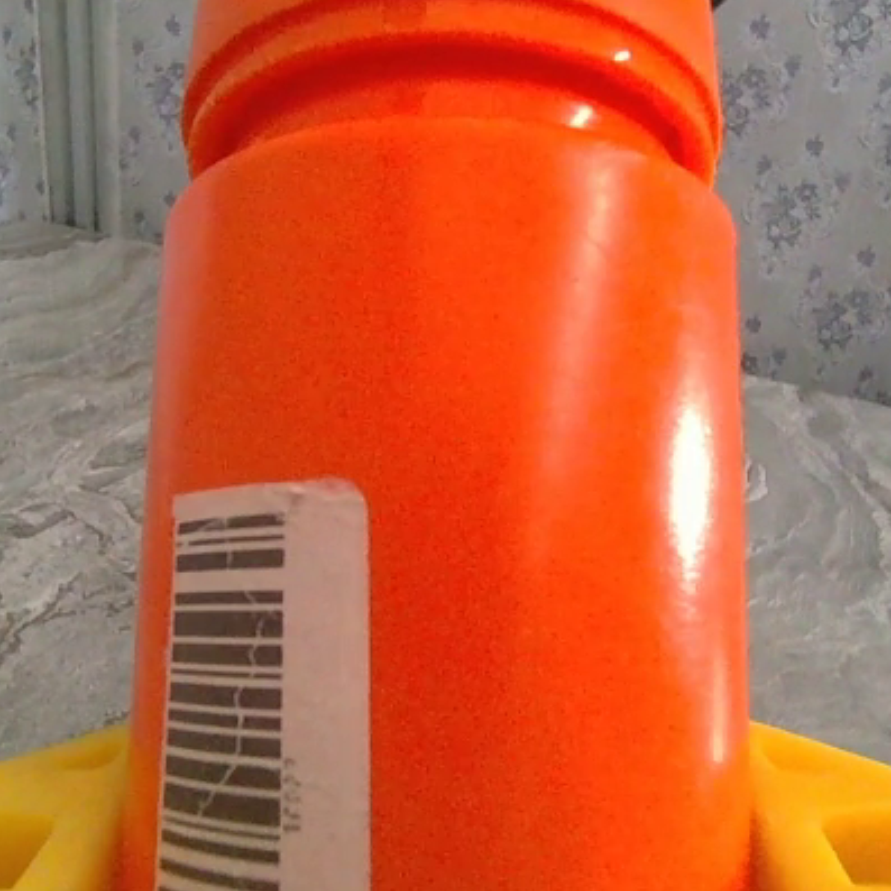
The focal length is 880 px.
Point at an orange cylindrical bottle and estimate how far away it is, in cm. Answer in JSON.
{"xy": [449, 301], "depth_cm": 5.7}
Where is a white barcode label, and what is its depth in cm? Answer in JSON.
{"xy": [265, 705], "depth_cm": 5.6}
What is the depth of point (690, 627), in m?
0.061
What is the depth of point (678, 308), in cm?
6.4
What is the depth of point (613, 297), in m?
0.060
